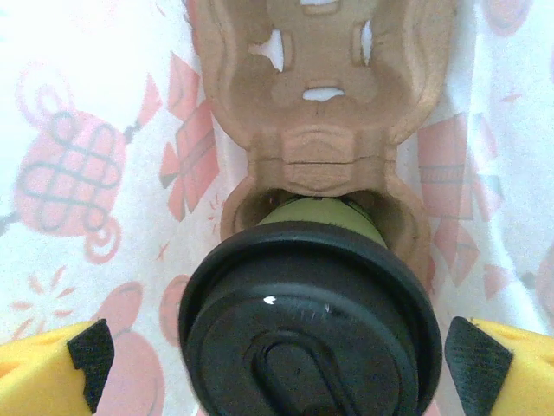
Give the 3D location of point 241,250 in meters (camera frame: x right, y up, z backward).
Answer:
(-0.009, -0.012, -0.101)

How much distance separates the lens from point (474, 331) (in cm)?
8.1

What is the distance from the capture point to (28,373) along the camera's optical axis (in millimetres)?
65

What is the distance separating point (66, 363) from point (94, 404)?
19 millimetres

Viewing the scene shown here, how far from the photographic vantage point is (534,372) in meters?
0.06

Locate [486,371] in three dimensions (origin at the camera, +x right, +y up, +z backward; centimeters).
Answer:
(4.9, -3.7, -7.7)

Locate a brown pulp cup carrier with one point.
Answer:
[325,105]

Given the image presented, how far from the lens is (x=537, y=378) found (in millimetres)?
63

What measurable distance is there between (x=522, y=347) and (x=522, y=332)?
0.01m

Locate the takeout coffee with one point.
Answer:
(306, 321)

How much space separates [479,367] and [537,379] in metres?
0.02

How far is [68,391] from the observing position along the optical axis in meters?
0.08

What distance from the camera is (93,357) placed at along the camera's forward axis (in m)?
0.09

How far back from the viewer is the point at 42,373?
6.8 centimetres

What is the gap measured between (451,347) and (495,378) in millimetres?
18

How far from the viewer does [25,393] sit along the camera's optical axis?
64 millimetres
